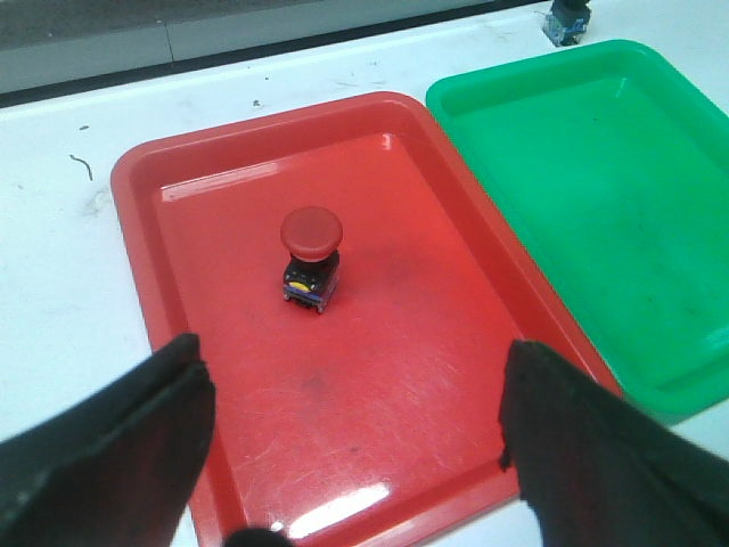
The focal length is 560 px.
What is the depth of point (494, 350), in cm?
38.8
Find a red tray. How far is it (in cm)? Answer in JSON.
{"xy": [358, 433], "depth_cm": 34.7}
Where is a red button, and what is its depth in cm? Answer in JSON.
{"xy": [310, 228], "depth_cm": 34.2}
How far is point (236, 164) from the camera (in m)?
0.462
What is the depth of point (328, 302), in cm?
39.9
